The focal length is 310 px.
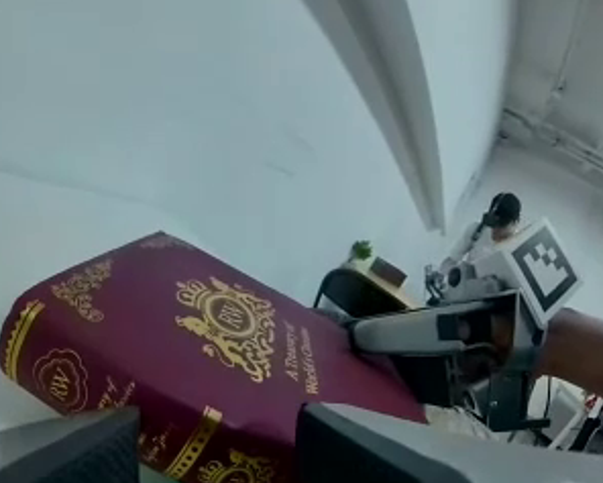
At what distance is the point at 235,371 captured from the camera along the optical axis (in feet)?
0.376

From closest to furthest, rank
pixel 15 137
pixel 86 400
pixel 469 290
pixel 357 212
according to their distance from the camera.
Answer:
1. pixel 86 400
2. pixel 469 290
3. pixel 15 137
4. pixel 357 212

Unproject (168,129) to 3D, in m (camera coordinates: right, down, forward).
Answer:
(-0.249, -0.220, 0.534)

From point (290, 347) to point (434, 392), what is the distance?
0.579 feet

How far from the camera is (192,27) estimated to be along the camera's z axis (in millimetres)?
465

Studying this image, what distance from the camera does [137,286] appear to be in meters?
0.119

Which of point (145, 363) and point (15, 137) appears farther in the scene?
point (15, 137)

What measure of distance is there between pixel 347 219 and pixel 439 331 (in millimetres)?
1261

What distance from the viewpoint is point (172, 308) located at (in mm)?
121

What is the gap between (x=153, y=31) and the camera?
0.415 metres

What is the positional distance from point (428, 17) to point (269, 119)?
58.9 cm

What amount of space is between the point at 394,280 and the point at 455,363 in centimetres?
171.8

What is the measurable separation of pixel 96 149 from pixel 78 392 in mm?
493

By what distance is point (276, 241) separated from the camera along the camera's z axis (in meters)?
1.068

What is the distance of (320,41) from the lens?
74.3 cm

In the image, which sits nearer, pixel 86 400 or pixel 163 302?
pixel 86 400

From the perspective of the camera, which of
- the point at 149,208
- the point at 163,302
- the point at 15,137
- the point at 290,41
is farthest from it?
the point at 290,41

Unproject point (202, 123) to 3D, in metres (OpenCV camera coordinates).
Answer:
(-0.197, -0.249, 0.592)

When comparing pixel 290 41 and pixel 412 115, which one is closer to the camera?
pixel 290 41

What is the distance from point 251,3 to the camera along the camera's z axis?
20.91 inches

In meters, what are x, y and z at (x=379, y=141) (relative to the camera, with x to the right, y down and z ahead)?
(0.347, -0.427, 1.325)

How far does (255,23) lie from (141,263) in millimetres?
637

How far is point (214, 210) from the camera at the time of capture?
0.753 meters
